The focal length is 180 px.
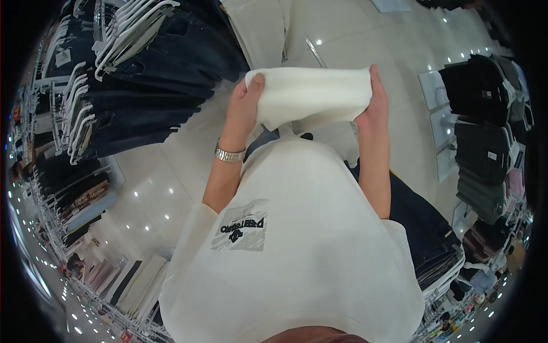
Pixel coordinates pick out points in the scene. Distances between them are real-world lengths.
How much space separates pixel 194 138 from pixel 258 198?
1.392 m

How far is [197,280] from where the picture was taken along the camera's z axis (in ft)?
0.578

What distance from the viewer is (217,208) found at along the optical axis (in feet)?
1.219

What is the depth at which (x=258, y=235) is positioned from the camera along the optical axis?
216mm

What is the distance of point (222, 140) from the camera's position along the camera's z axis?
33.1cm

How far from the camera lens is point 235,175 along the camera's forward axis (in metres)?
0.387

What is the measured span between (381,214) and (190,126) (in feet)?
5.026

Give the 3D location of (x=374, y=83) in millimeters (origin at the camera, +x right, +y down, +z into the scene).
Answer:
(187, -158, 257)

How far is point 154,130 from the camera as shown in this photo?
1115mm

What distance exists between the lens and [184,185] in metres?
1.583

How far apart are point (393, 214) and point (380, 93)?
0.626 metres

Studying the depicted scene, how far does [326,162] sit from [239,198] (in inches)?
7.33

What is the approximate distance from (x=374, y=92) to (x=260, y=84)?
0.214 metres

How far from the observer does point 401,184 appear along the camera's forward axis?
0.695 metres

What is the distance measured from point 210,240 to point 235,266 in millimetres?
72

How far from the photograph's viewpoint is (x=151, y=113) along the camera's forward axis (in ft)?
3.414

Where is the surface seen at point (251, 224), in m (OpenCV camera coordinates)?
(-0.030, 0.076, 0.231)

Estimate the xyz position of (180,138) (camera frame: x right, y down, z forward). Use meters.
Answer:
(-0.865, -0.278, 1.446)
